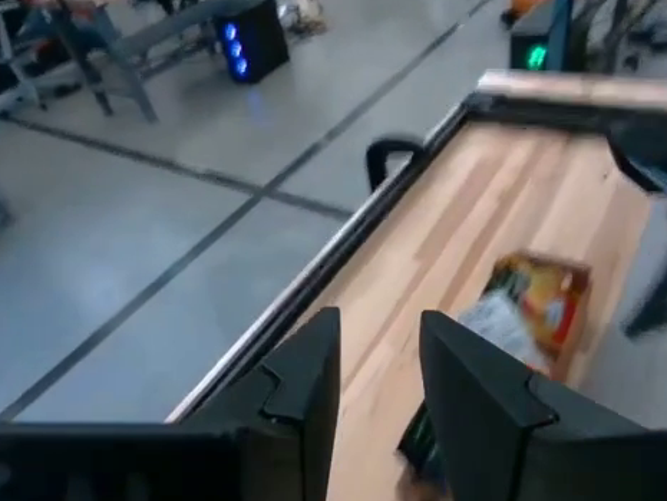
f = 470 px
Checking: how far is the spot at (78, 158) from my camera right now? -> About 3.322 m
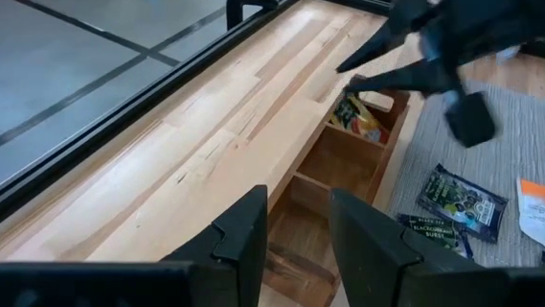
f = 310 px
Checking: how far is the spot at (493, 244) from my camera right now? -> About 0.291 m
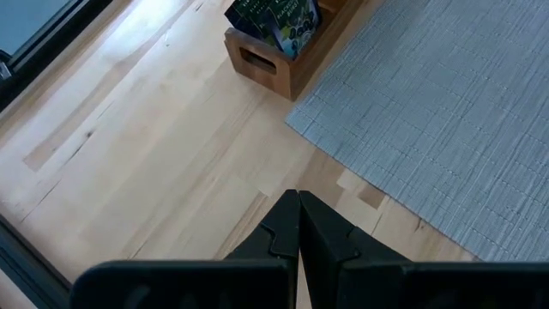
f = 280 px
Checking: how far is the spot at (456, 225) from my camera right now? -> About 0.259 m
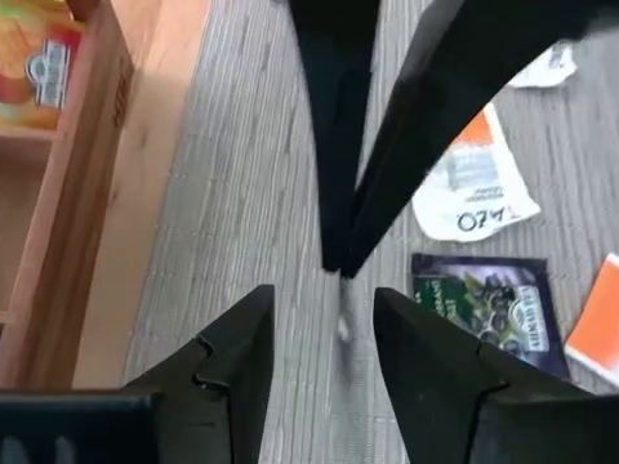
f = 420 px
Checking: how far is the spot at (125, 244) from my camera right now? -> About 0.201 m
